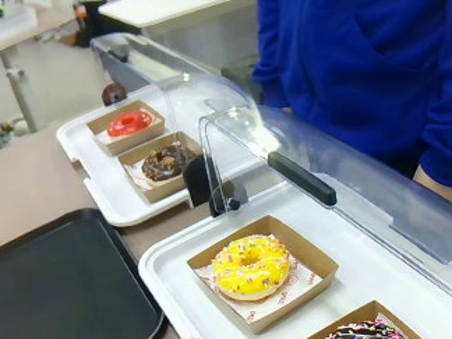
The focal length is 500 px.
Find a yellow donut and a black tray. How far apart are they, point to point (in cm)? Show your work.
Yellow donut: at (251, 265), depth ≈ 59.2 cm
Black tray: at (56, 300), depth ≈ 65.0 cm
Difference across the image ≈ 27.4 cm
Depth difference = 65.0 − 59.2 = 5.8 cm
Distance = √(difference across the image² + depth difference²) = √(27.4² + 5.8²) = 28.0 cm
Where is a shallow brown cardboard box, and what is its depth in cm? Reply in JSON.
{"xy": [302, 250], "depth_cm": 60.9}
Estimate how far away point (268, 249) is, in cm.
60.5
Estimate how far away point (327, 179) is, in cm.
47.8
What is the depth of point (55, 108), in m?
3.158
